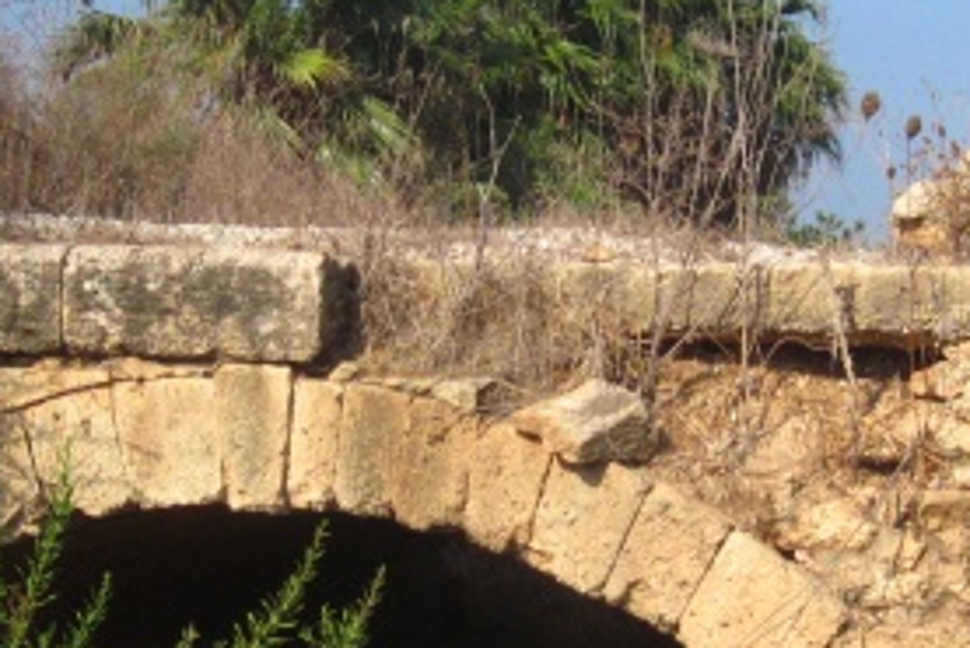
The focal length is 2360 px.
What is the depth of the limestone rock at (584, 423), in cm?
594.9
